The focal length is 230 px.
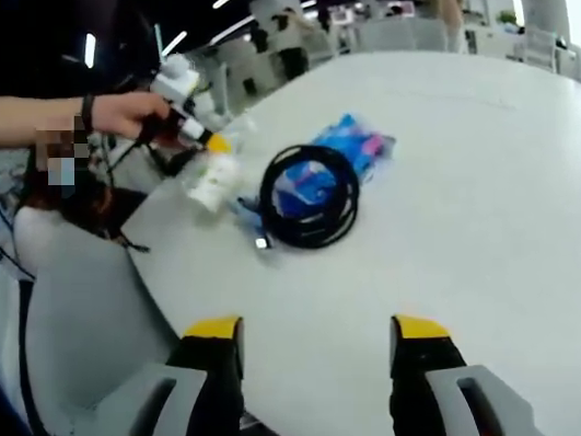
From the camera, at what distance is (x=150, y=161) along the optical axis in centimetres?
140.8

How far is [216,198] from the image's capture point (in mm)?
297

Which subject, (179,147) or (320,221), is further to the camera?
(179,147)

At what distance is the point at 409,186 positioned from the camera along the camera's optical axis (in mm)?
231

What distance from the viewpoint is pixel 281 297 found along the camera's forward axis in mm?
202

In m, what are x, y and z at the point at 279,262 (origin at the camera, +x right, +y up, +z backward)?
(-0.011, -0.044, -0.230)

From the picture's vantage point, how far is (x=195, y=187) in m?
0.30

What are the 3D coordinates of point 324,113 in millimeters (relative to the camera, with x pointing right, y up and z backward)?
(68, 218, -445)

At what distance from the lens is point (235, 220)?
304 mm

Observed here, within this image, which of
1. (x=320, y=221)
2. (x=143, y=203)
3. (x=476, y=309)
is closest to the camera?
(x=476, y=309)

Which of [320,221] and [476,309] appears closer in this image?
[476,309]

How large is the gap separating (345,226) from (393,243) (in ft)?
0.17

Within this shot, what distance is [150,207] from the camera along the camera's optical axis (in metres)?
0.47

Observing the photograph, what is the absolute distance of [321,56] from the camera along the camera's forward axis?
95.88 inches

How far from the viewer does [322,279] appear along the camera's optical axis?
0.20m

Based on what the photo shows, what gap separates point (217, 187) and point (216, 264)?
102 mm

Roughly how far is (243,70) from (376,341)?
465.7cm

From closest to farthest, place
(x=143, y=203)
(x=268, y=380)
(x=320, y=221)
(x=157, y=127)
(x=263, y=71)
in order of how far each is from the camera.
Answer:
1. (x=268, y=380)
2. (x=320, y=221)
3. (x=157, y=127)
4. (x=143, y=203)
5. (x=263, y=71)

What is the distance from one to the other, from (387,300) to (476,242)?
0.10 meters

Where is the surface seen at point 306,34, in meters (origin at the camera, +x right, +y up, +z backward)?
(0.157, 2.355, -2.299)

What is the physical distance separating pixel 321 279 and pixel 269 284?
0.05 m

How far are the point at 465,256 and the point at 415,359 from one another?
14.3cm
